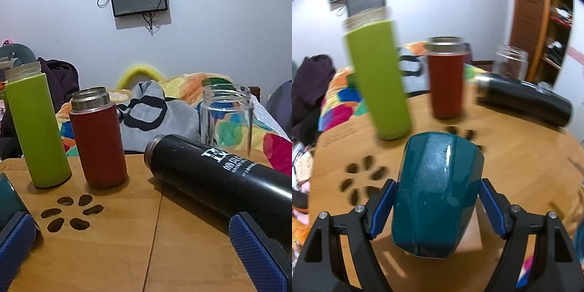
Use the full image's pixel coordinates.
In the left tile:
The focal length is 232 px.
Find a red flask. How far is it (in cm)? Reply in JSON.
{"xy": [100, 141], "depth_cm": 28.4}
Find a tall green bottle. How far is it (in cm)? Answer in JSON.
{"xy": [36, 129], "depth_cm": 30.2}
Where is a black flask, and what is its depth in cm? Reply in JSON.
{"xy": [229, 182], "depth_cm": 19.7}
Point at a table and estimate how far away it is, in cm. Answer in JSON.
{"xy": [98, 276], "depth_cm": 18.2}
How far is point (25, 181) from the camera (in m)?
0.364
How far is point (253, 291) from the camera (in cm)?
14.1
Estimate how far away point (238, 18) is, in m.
1.404
